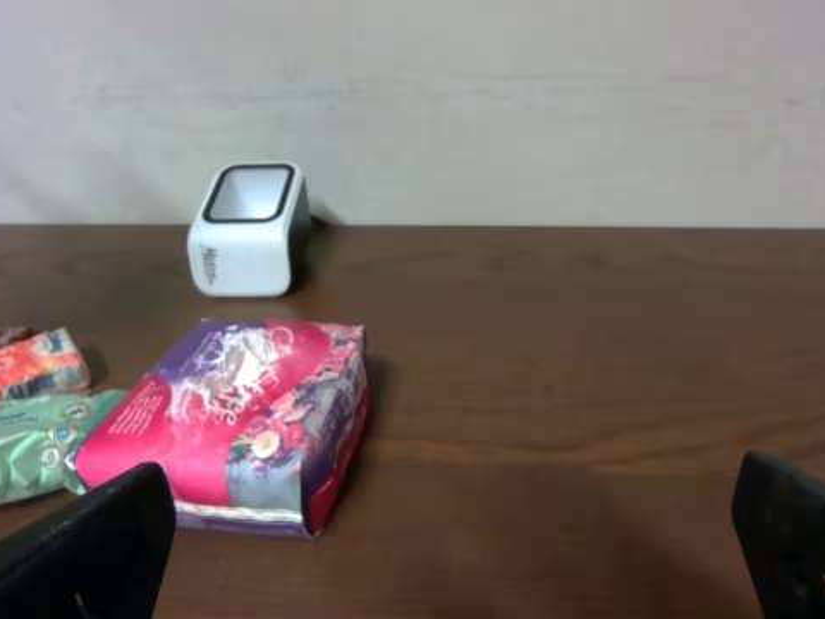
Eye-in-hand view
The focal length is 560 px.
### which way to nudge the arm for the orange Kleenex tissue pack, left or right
left

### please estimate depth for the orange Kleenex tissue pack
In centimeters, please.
36.6

